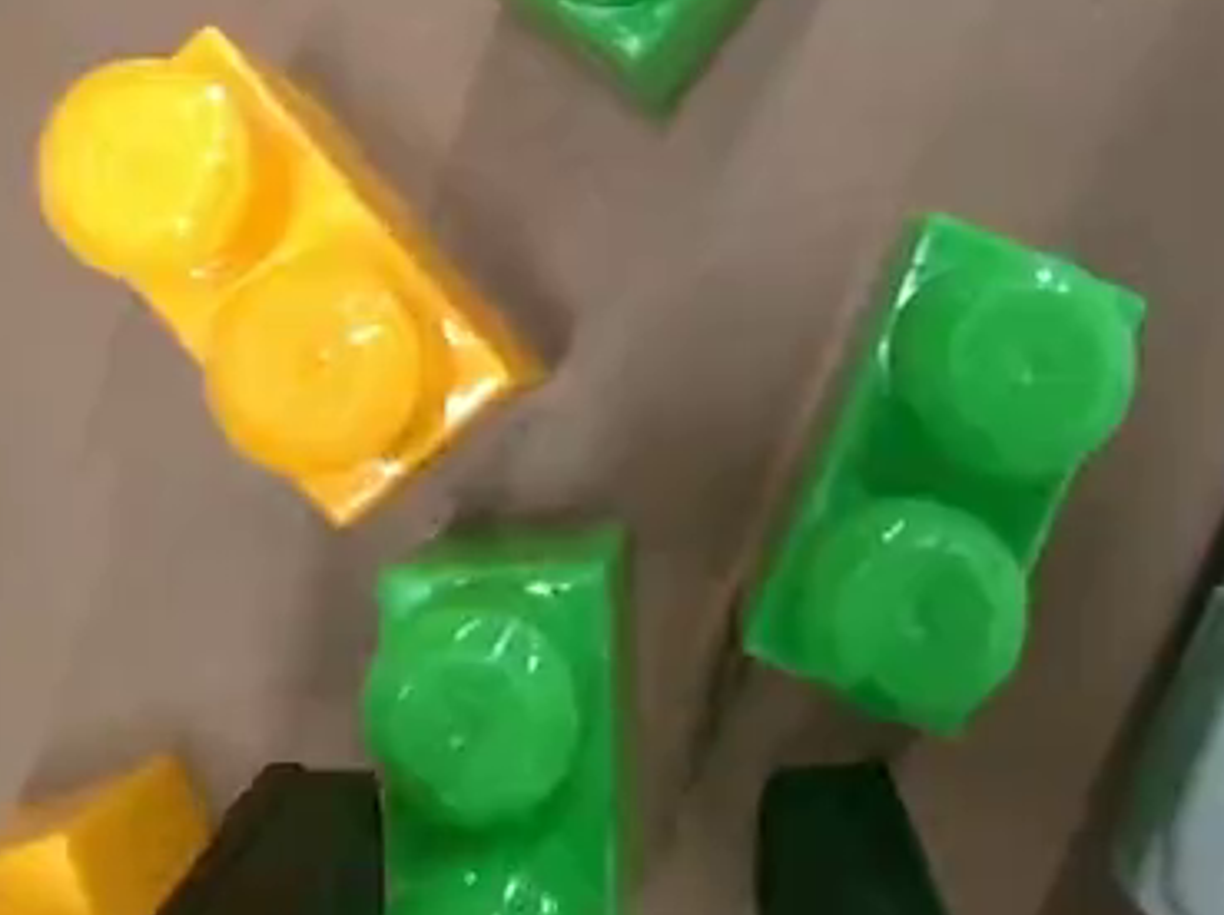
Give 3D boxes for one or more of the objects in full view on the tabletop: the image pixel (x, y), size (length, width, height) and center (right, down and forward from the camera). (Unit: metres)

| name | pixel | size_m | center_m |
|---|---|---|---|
| green toy block | [986, 372] | [0.060, 0.030, 0.055] | [0.042, 0.001, 0.173] |
| yellow toy block | [340, 353] | [0.060, 0.033, 0.055] | [-0.041, -0.025, 0.179] |

